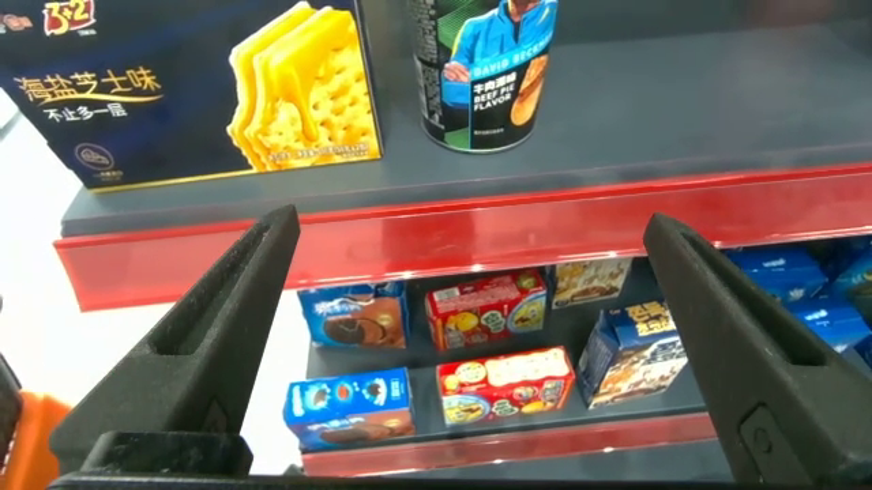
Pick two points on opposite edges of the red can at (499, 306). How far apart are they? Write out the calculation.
Actual size ≈ 16.4 cm
Endpoints: (429, 323), (546, 296)
Size in pixels = √((546 − 429)² + (323 − 296)²) = 120 px
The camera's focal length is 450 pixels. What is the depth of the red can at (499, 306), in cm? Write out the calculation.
Distance = focal length × actual size / size in pixels = 450 × 16.4 / 120 = 61.5 cm
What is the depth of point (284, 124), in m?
0.248
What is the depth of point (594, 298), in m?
0.677
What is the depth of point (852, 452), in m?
0.064
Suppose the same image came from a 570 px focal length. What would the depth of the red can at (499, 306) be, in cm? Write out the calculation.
Distance = focal length × actual size / size in pixels = 570 × 16.4 / 120 = 77.9 cm
